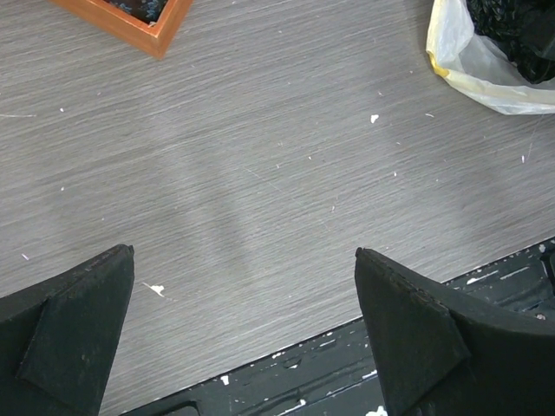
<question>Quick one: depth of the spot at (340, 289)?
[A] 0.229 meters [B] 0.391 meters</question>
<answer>B</answer>
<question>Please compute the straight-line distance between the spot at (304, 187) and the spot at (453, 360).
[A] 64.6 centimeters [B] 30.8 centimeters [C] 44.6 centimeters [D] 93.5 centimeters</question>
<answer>B</answer>
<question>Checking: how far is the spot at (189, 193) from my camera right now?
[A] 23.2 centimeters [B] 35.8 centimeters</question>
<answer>B</answer>
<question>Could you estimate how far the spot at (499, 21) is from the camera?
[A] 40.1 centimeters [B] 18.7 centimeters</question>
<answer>A</answer>
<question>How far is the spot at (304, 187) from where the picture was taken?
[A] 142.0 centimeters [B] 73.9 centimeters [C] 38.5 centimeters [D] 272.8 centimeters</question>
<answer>C</answer>
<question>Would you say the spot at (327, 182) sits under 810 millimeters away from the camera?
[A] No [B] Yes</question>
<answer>B</answer>
